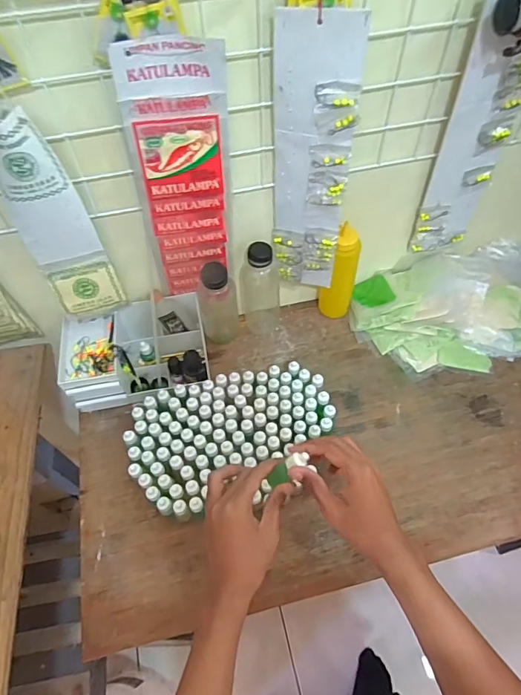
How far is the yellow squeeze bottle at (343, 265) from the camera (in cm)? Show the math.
Endpoints: (348, 224), (328, 318)
Physical span ≈ 17.1 cm
Span in pixels = √((348 − 328)² + (318 − 224)²) = 96 px
Focal length ≈ 440 px
Distance from the camera = focal length × physical span ÷ span in pixels = 440 × 17.1 ÷ 96 = 78.4 cm
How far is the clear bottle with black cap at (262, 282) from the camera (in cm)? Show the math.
Endpoints: (258, 241), (261, 334)
Physical span ≈ 16.3 cm
Span in pixels = √((261 − 258)² + (334 − 241)²) = 93 px
Distance from the camera = focal length × physical span ÷ span in pixels = 440 × 16.3 ÷ 93 = 77.1 cm
